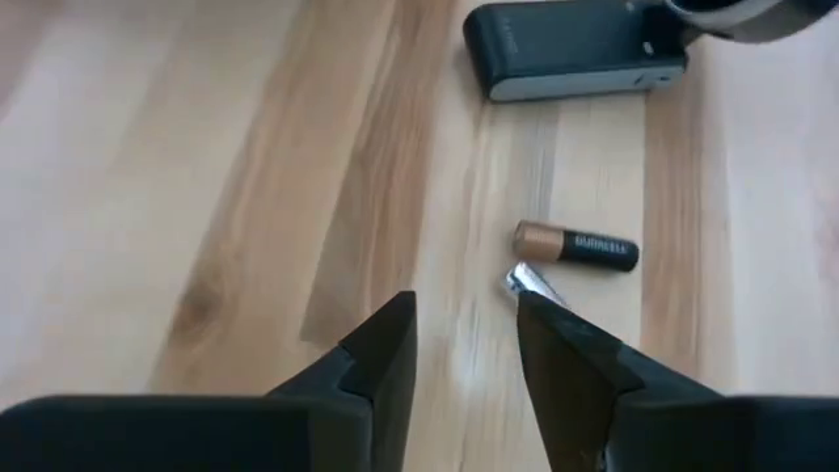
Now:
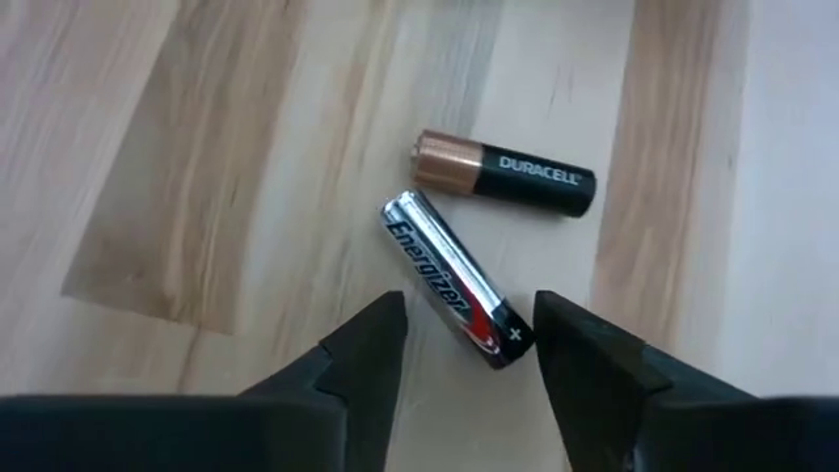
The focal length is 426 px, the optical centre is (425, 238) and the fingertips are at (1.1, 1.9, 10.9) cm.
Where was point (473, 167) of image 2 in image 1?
[559, 245]
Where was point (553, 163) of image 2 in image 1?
[610, 240]
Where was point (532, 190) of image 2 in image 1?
[597, 257]
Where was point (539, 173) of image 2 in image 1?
[601, 247]
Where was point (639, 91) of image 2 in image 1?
[655, 189]
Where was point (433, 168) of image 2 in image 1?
[532, 246]
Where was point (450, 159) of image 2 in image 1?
[543, 240]
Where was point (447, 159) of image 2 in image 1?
[541, 240]
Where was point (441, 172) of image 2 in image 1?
[538, 249]
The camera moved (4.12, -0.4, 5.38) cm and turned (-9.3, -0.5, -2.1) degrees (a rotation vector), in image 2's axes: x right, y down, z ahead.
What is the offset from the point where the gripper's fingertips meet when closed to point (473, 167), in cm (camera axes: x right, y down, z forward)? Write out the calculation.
Match in image 1: (559, 245)
Lens distortion: small
Without the rotation = (559, 245) rotated by (9.3, 0.5, 2.1) degrees = (565, 180)
Disparity in x = 565 - 473 = 92 px
Pixels from centre = 565 - 425 = 140 px
Depth = (focal length * move right - pixels from centre * move ahead) / disparity = (426 * 4.12 - 140 * 5.38) / 92 = (1755.12 - 753.2) / 92 = 1001.92 / 92 = 10.9 cm
Right of the camera = (x - centre x) * depth / focal length = (473 - 425) * 10.9 / 426 = 1.2 cm
Down from the camera = (y - centre y) * depth / focal length = (167 - 238) * 10.9 / 426 = -1.8 cm
From the fingertips = (right, down, depth) - fingertips = (1.2, -1.8, 10.9) - (1.1, 1.9, 10.9) = (0.1, -3.7, 0.0) cm
Is that point where the fingertips would close? no
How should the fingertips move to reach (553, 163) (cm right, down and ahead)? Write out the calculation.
Match in image 1: (610, 240)
Lens distortion: small
Without the rotation = (610, 240) rotated by (9.3, 0.5, 2.1) degrees = (618, 177)
Disparity in x = 618 - 553 = 65 px
Pixels from centre = 618 - 425 = 193 px
Depth = (focal length * move right - pixels from centre * move ahead) / disparity = (426 * 4.12 - 193 * 5.38) / 65 = (1755.12 - 1038.34) / 65 = 716.78 / 65 = 11.0 cm
Right of the camera = (x - centre x) * depth / focal length = (553 - 425) * 11.0 / 426 = 3.3 cm
Down from the camera = (y - centre y) * depth / focal length = (163 - 238) * 11.0 / 426 = -1.9 cm
From the fingertips = (right, down, depth) - fingertips = (3.3, -1.9, 11.0) - (1.1, 1.9, 10.9) = (2.2, -3.8, 0.1) cm
Is that point where the fingertips would close? no
